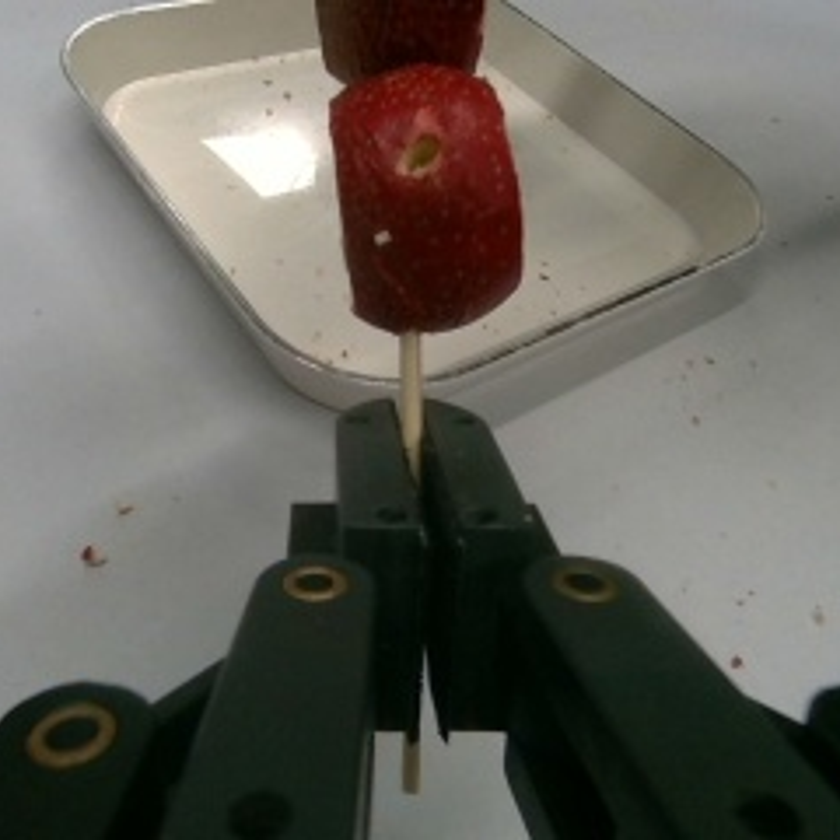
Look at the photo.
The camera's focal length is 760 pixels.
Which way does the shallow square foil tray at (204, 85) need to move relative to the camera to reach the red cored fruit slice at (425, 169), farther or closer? closer
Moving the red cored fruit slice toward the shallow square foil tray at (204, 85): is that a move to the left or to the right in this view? left
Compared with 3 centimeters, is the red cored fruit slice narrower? yes
